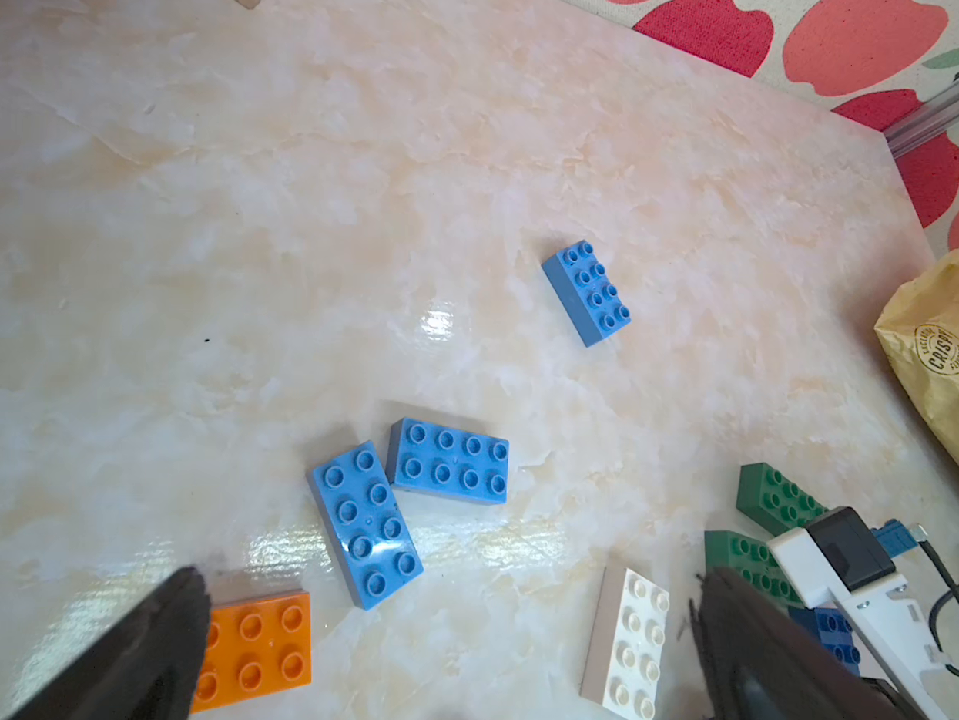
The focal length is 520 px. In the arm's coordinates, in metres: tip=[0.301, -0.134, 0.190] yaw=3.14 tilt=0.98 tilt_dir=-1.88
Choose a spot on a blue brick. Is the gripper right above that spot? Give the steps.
Blue brick: pixel (371, 546)
Going straight down, the gripper lands at: (302, 571)
Error right in the image ~ 0.026 m
Error up in the image ~ 0.010 m
Image right, in the arm's axes = (cos(yaw), sin(yaw)) = (cos(3.14), sin(3.14)) = (-1.000, 0.002)
Image up, in the arm's axes = (-sin(yaw), cos(yaw)) = (-0.002, -1.000)
Move = error right * image right + error up * image up = 0.026 * (-1.000, 0.002) + 0.010 * (-0.002, -1.000) = (-0.026, -0.010) m
Target = tip + move = (0.301, -0.134) + (-0.026, -0.010) = (0.275, -0.144) m
Length of the move = sqrt((-0.026)**2 + (-0.010)**2) = 0.028 m
Lined up (within 0.02 m)? 0.028 >= 0.02, so no
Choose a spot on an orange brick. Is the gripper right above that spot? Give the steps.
Orange brick: pixel (259, 645)
Going straight down, the gripper lands at: (302, 571)
Error right in the image ~ -0.017 m
Error up in the image ~ -0.024 m
Image right, in the arm's axes = (cos(yaw), sin(yaw)) = (cos(3.14), sin(3.14)) = (-1.000, 0.002)
Image up, in the arm's axes = (-sin(yaw), cos(yaw)) = (-0.002, -1.000)
Move = error right * image right + error up * image up = -0.017 * (-1.000, 0.002) + (-0.024) * (-0.002, -1.000) = (0.017, 0.024) m
Target = tip + move = (0.301, -0.134) + (0.017, 0.024) = (0.318, -0.110) m
Length of the move = sqrt(0.017**2 + 0.024**2) = 0.029 m
Lined up (within 0.02 m)? 0.029 >= 0.02, so no
